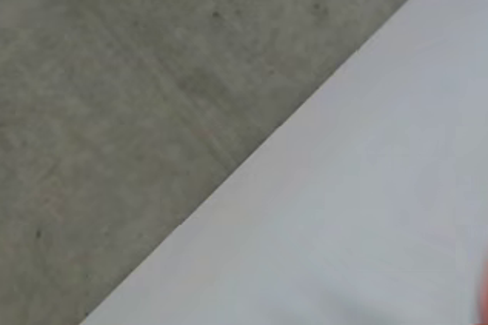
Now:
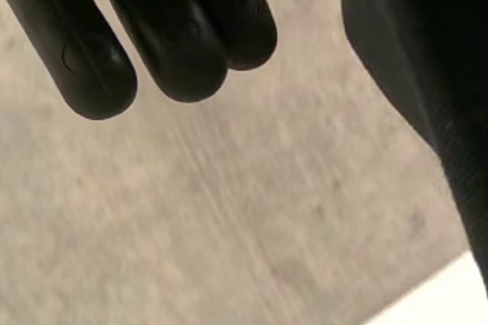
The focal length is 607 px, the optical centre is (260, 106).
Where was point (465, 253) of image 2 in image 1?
[373, 34]
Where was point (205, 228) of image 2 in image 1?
[98, 54]
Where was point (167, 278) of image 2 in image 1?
[69, 112]
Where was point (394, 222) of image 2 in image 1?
[297, 15]
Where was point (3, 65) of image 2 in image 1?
out of view
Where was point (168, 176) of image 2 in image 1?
[43, 5]
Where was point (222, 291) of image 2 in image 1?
[132, 115]
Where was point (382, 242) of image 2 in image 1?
[288, 37]
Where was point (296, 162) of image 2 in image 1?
out of view
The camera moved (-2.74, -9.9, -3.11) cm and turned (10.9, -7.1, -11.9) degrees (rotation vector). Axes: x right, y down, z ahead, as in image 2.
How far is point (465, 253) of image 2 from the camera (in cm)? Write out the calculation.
Match in image 1: (373, 34)
Lens distortion: small
With the camera's turn undone = (373, 34) rotated by (-10.9, 7.1, 11.9) degrees = (453, 182)
Parallax in y = 182 - 253 = -71 px
Pixels from centre = 182 - 106 = 76 px
Depth = (focal length * move down - pixels from centre * move ahead) / parallax = (607 * (-9.9) - 76 * (-3.11)) / (-71) = (-6009.3 - (-236.36)) / (-71) = -5772.94 / (-71) = 81.3 cm
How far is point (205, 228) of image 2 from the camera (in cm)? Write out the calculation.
Match in image 1: (98, 54)
Lens distortion: small
With the camera's turn undone = (98, 54) rotated by (-10.9, 7.1, 11.9) degrees = (178, 145)
Parallax in y = 145 - 228 = -83 px
Pixels from centre = 145 - 106 = 39 px
Depth = (focal length * move down - pixels from centre * move ahead) / parallax = (607 * (-9.9) - 39 * (-3.11)) / (-83) = (-6009.3 - (-121.29)) / (-83) = -5888.01 / (-83) = 70.9 cm
